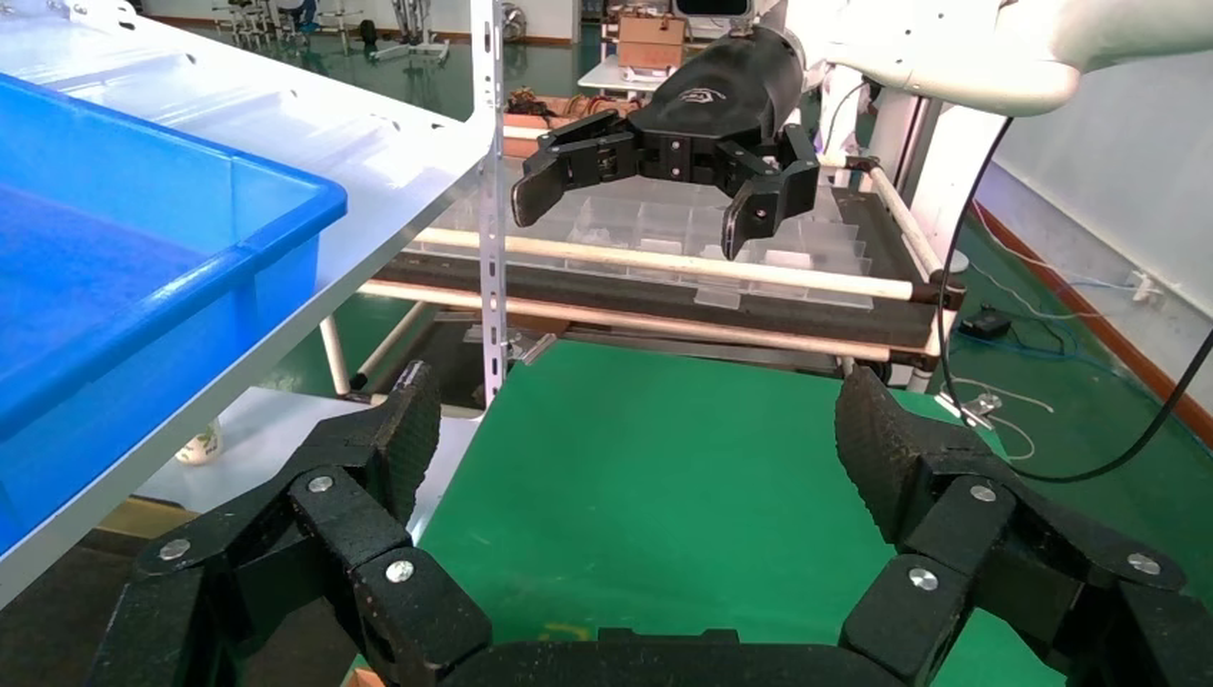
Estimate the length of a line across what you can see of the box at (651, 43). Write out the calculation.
Real size ≈ 32.5 cm
Opposite edges: (620, 43), (683, 43)
Apparent size = 683 − 620 = 63 px
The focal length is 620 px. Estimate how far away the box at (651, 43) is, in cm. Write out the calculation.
Depth = focal length × real size / apparent size = 620 × 32.5 / 63 = 319.8 cm
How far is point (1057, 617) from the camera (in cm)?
10.0
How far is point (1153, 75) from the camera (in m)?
2.204
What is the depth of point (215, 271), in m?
0.275
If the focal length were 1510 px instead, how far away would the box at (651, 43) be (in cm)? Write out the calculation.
Depth = focal length × real size / apparent size = 1510 × 32.5 / 63 = 779.0 cm
